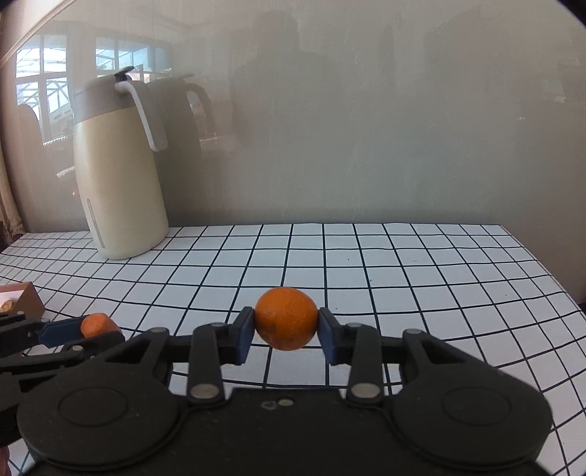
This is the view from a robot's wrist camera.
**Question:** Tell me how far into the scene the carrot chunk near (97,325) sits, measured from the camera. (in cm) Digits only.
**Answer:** 15.7

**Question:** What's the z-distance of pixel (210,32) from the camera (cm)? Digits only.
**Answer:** 31.3

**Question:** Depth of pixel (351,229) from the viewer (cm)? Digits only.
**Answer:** 39.4

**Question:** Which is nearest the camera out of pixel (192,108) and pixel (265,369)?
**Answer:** pixel (265,369)

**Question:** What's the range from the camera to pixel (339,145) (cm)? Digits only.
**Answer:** 38.7

